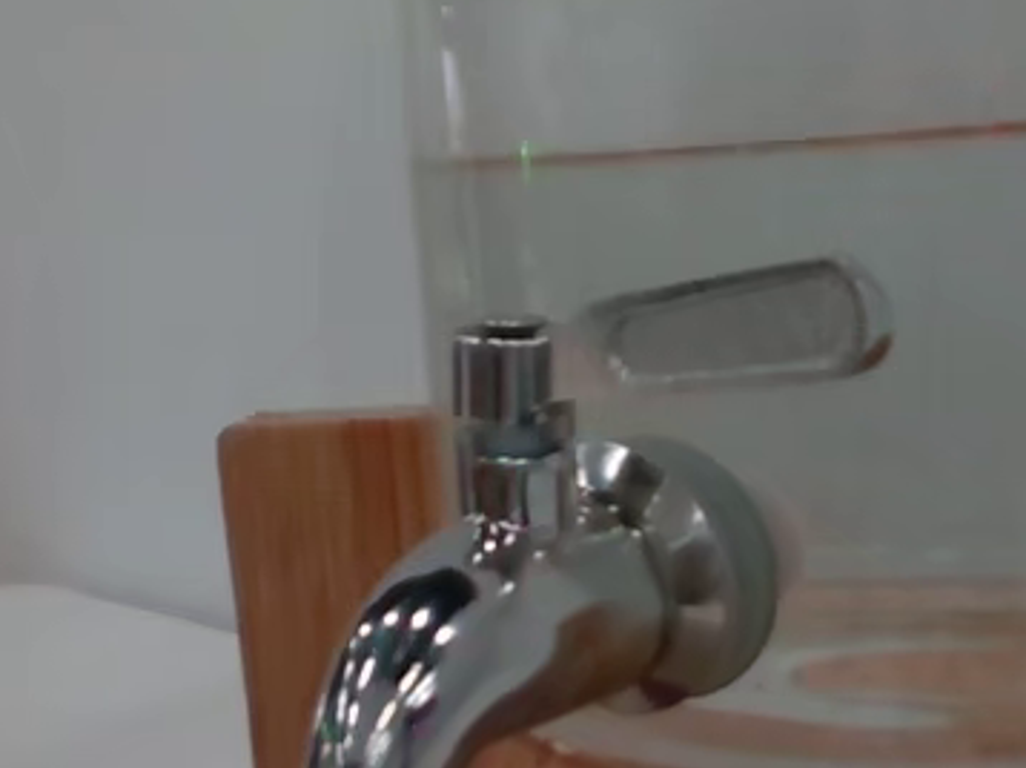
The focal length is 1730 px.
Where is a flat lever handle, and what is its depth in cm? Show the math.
Position in the image: (737, 322)
Edge pixels: (726, 273), (742, 384)
Span in the image = sqrt((742 - 726)^2 + (384 - 273)^2) = 112 px
True span ≈ 1.0 cm
Distance from the camera = focal length * true span / span in the image = 1730 * 1.0 / 112 = 15.4 cm
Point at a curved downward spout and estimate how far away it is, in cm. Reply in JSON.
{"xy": [408, 717], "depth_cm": 17.7}
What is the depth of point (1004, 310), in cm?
19.8
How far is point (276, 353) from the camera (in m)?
0.603
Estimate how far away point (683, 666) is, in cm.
20.4
